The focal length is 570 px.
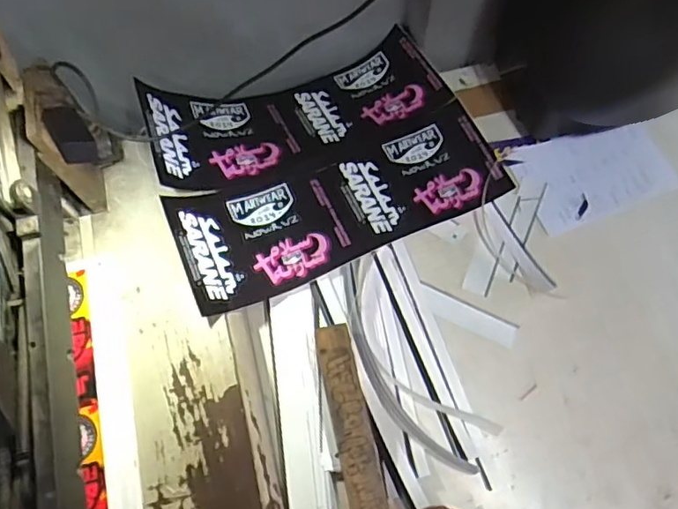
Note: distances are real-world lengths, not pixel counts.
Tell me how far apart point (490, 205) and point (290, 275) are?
0.266 m

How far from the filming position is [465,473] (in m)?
0.611

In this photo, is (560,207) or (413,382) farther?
(560,207)

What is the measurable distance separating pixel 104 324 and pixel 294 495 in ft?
0.898

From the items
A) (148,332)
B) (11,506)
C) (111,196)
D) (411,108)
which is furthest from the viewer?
(411,108)

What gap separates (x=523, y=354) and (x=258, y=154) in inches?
16.11

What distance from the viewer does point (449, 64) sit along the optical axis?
2.565 feet

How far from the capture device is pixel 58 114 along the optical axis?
0.445 metres

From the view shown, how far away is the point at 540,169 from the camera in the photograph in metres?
0.735

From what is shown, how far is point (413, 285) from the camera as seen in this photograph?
68.9 cm

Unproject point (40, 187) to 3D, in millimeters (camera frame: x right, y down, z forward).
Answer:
(-288, -65, 560)

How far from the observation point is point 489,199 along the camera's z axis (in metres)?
0.714

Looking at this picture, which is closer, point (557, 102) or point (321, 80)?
point (557, 102)

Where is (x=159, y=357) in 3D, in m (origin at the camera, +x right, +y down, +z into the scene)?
(-0.191, 0.110, 0.613)

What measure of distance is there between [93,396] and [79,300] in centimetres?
11.0

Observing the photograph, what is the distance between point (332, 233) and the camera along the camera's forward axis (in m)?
0.692

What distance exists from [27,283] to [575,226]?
0.606 meters

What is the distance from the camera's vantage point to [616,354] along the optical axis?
645 mm

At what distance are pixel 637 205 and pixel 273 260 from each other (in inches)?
18.04

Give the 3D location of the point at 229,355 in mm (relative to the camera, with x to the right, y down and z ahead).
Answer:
(-117, 108, 614)

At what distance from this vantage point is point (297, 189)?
28.18 inches

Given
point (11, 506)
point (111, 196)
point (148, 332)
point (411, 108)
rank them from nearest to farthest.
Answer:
point (11, 506) → point (148, 332) → point (111, 196) → point (411, 108)

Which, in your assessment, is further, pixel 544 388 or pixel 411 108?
pixel 411 108
